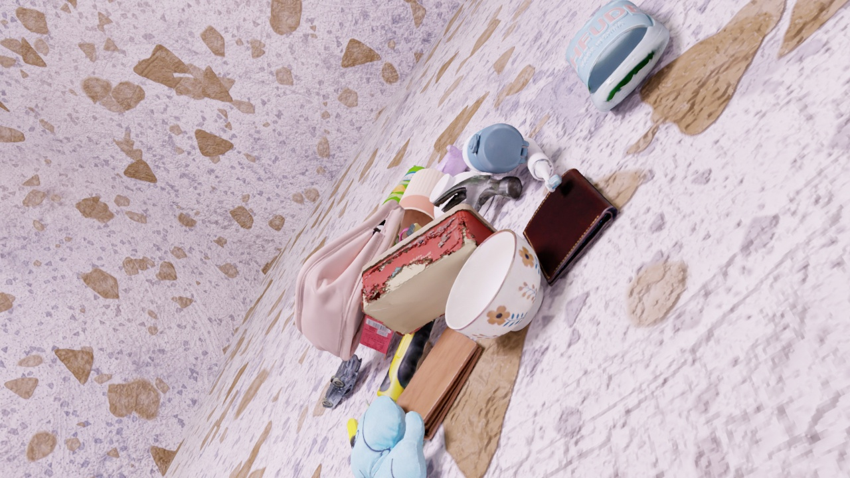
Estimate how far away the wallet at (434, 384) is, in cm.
68.1
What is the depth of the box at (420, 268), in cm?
70.9
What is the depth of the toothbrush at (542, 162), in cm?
72.8
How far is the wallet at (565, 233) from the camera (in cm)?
62.2
